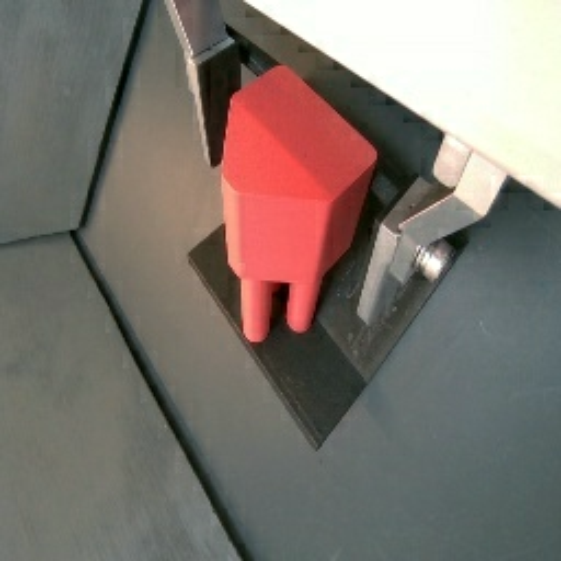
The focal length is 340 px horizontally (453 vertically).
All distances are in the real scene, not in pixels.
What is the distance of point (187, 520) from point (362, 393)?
16.0cm

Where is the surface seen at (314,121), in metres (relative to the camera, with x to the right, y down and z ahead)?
(0.015, -0.044, 0.127)

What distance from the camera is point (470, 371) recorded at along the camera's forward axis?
6.73 inches

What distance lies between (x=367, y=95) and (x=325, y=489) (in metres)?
0.183

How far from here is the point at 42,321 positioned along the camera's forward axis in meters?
0.323

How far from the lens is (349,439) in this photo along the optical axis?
8.24 inches

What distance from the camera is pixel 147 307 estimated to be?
0.305 meters

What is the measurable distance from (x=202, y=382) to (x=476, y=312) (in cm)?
19.7

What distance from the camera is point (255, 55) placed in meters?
0.155

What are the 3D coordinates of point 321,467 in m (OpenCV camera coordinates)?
(0.031, 0.092, 0.222)

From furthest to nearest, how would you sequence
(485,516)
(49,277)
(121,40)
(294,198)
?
(49,277), (121,40), (485,516), (294,198)

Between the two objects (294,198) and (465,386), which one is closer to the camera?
(294,198)

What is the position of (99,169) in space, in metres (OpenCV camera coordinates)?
(-0.169, -0.081, 0.330)

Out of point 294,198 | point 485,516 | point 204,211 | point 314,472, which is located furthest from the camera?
point 204,211

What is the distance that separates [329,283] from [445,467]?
0.316 feet

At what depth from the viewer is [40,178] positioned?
0.324 metres

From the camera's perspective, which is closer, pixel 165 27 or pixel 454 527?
pixel 454 527

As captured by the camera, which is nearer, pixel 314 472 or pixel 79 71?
pixel 314 472

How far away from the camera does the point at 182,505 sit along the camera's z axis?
0.871 feet

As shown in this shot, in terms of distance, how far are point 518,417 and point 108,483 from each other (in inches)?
11.11

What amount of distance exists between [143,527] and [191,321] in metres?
0.124

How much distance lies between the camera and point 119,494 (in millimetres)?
269

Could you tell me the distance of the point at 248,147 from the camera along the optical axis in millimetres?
119
